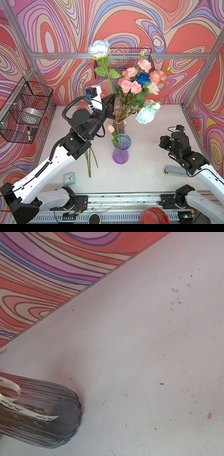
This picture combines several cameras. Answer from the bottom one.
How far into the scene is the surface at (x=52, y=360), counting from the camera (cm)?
52.1 cm.
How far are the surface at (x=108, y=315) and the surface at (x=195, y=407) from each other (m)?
0.270 m.
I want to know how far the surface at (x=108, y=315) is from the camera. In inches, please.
18.6 in.
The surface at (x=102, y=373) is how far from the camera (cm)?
40.7 cm.
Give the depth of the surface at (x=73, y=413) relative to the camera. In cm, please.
36.7 cm.
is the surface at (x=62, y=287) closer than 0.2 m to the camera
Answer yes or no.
No.
